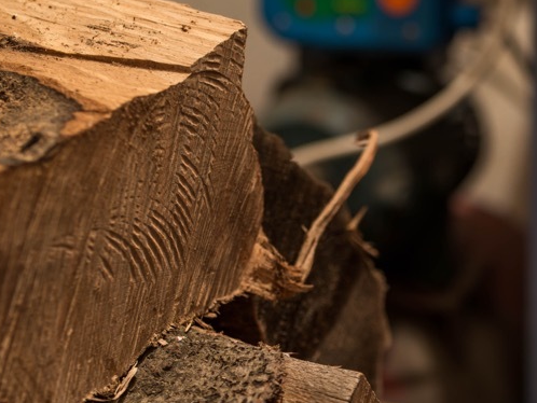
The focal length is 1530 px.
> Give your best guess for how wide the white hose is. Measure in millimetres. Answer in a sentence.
The span of the white hose from edge to edge is 13 mm.
